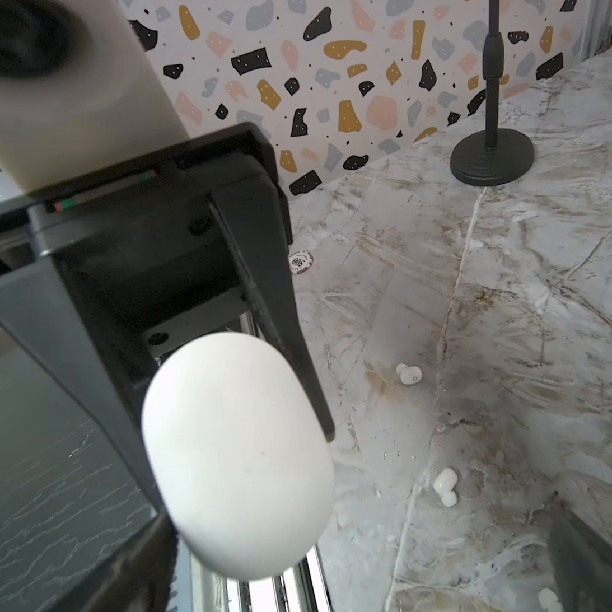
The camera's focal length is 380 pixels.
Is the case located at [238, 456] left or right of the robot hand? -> Going by the photo, left.
